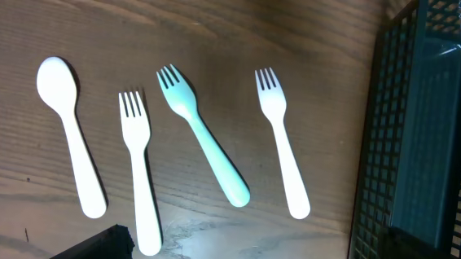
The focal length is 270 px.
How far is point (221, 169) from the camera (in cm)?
26.8
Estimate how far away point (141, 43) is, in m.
0.26
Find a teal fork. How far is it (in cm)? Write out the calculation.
Pixel: (203, 134)
Edge pixels: (164, 66), (242, 206)
Size in the image = √((242 − 164)² + (206 − 66)²) = 160 px
Real size ≈ 16.1 cm
Distance = focal length × real size / size in the image = 270 × 16.1 / 160 = 27.2 cm
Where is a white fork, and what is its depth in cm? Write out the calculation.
Pixel: (140, 172)
Edge pixels: (130, 90), (154, 254)
Size in the image = √((154 − 130)² + (254 − 90)²) = 166 px
Real size ≈ 16.5 cm
Distance = focal length × real size / size in the image = 270 × 16.5 / 166 = 26.8 cm
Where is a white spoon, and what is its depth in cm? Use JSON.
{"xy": [69, 134], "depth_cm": 25.5}
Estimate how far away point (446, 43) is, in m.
0.28
